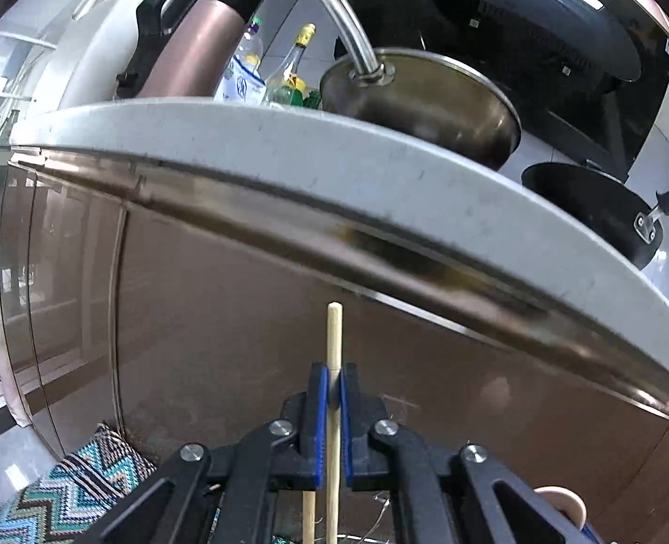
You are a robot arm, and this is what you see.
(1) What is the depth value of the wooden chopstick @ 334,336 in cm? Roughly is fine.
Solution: 12
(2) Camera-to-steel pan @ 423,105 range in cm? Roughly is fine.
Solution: 30
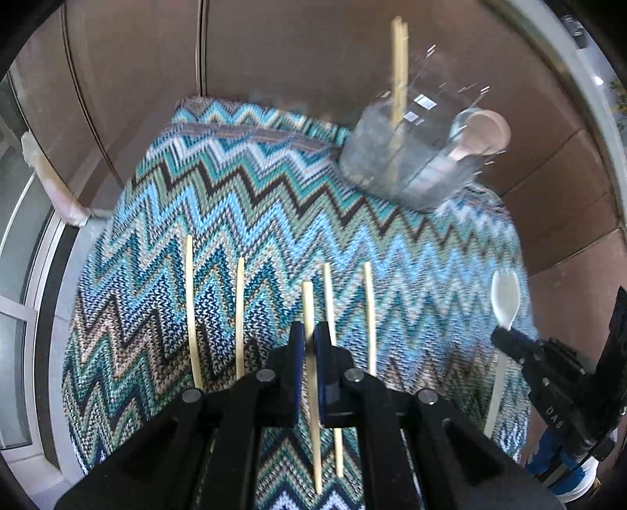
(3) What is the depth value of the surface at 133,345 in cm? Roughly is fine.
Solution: 15
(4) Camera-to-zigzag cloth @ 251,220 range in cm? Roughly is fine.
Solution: 21
